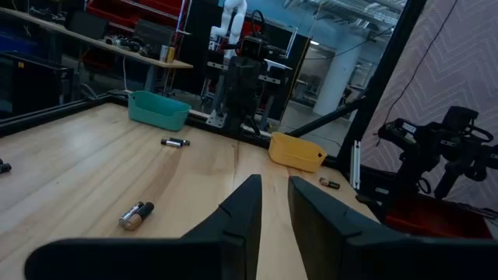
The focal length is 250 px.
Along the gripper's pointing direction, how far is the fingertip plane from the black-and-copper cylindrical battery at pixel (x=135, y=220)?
16.8 centimetres
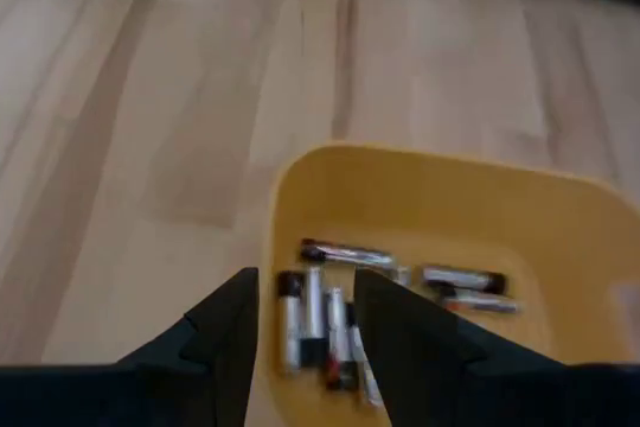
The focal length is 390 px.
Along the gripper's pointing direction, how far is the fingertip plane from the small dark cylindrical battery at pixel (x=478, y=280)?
6.6 centimetres
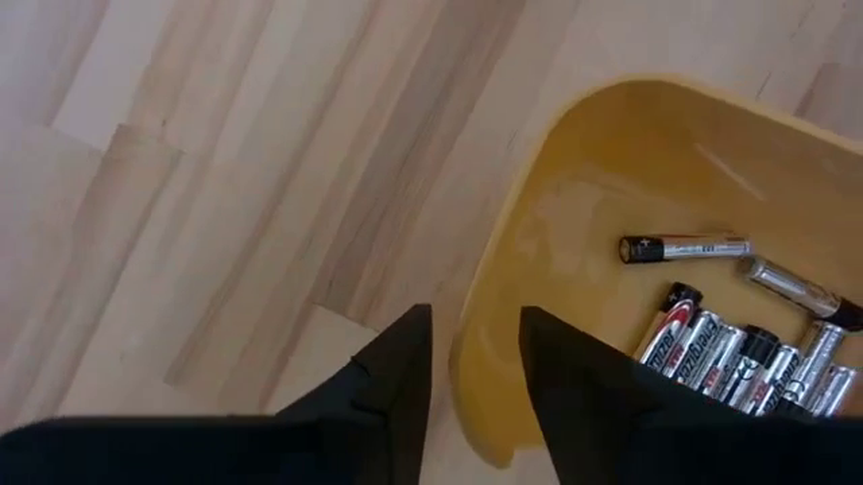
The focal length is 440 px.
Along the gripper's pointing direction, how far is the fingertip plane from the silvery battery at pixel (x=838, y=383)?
3.2 centimetres
